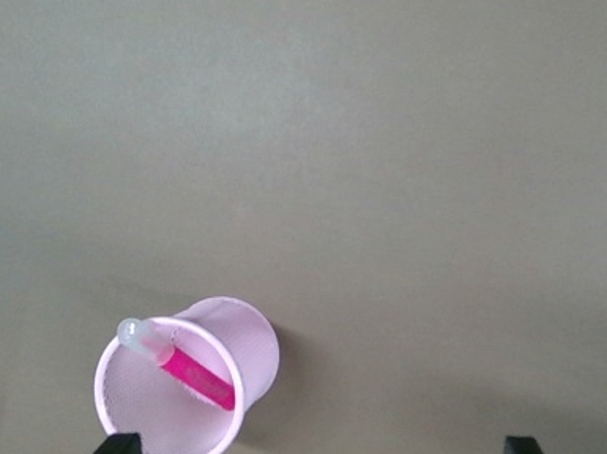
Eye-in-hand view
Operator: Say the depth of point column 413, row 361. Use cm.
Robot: Approximately 41.4 cm.
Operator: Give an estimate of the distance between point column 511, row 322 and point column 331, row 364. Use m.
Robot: Approximately 0.127 m.
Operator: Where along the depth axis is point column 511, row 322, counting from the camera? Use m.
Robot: Approximately 0.399 m.
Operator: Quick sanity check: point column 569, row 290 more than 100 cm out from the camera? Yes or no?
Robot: No.
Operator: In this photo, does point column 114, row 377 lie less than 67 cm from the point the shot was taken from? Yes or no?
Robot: Yes.
